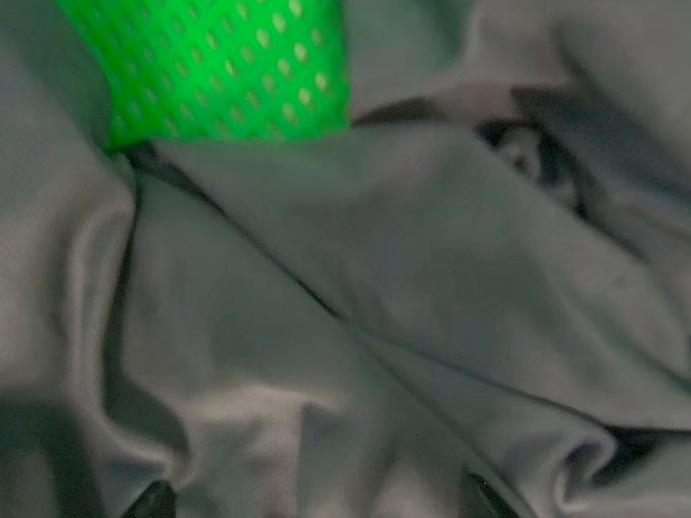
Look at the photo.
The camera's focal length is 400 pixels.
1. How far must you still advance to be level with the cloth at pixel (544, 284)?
Roughly 13 mm ahead of the tips.
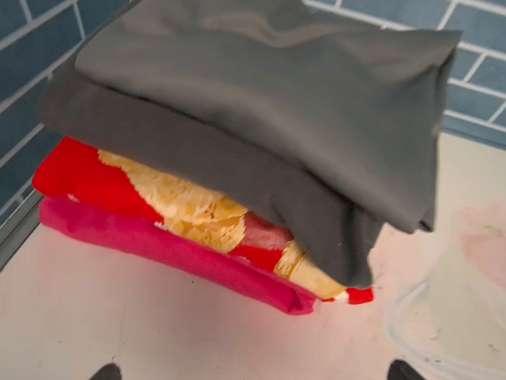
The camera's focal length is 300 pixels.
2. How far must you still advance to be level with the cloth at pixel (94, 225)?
Roughly 147 mm ahead of the tips.
